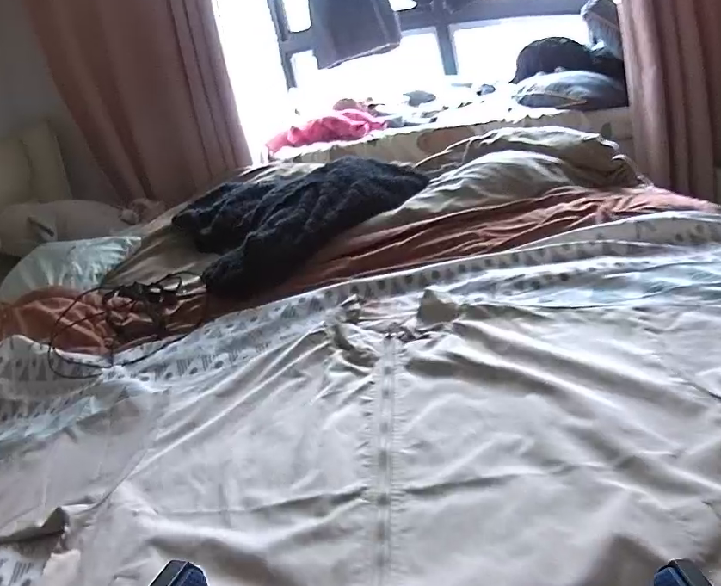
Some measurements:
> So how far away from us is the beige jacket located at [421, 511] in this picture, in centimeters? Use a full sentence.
From the viewpoint of this photo, the beige jacket located at [421, 511] is 38.5 centimeters away.
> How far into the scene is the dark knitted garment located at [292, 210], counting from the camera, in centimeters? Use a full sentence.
The z-distance from the camera to the dark knitted garment located at [292, 210] is 112.2 centimeters.
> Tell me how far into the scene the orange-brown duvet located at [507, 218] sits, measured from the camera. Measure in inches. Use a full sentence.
The distance from the camera to the orange-brown duvet located at [507, 218] is 41.3 inches.
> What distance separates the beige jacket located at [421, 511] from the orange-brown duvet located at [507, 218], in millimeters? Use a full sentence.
A string stretched from the beige jacket located at [421, 511] to the orange-brown duvet located at [507, 218] would measure 779 millimeters.
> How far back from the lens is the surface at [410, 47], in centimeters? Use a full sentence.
In this image, the depth of the surface at [410, 47] is roughly 245.5 centimeters.
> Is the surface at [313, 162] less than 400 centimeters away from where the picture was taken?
yep
